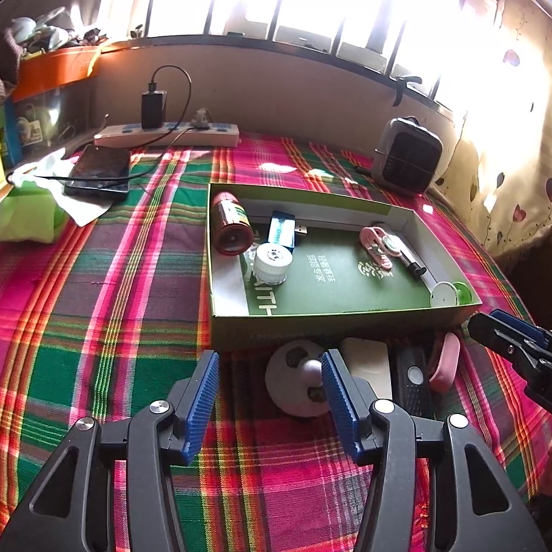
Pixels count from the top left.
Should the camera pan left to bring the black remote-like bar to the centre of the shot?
No
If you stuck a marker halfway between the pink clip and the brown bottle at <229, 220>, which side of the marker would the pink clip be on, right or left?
Right
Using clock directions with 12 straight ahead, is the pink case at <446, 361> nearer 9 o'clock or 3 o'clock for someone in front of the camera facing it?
9 o'clock
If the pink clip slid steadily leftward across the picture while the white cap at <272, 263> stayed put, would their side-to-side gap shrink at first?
Yes
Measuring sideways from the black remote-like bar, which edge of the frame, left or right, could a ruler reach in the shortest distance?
Right
